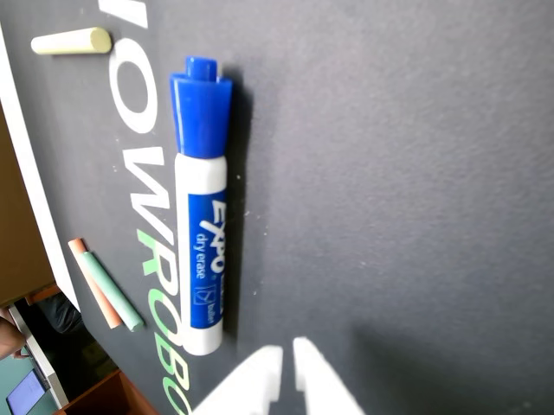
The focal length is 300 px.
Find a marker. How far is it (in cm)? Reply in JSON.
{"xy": [201, 95], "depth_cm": 8.3}
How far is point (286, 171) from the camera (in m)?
0.09
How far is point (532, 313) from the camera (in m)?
0.06
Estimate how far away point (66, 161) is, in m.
0.21
